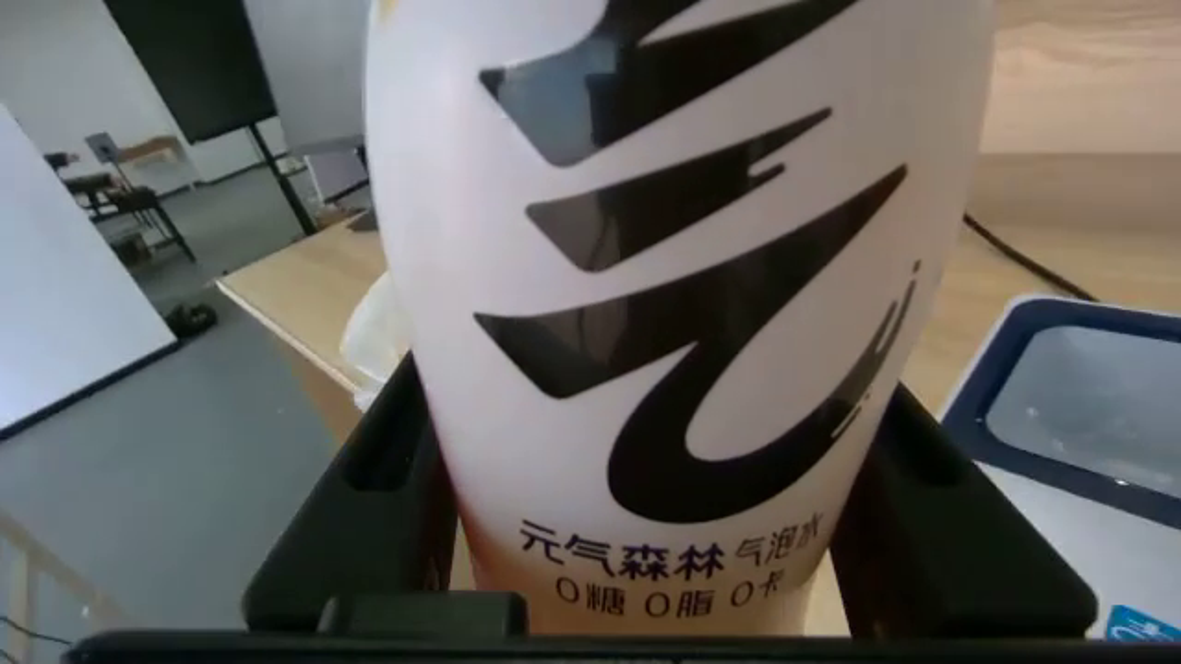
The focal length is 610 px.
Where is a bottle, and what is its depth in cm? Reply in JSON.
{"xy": [670, 166], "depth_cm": 5.1}
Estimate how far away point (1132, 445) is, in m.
0.194
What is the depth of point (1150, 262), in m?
0.356
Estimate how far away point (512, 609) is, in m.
0.064
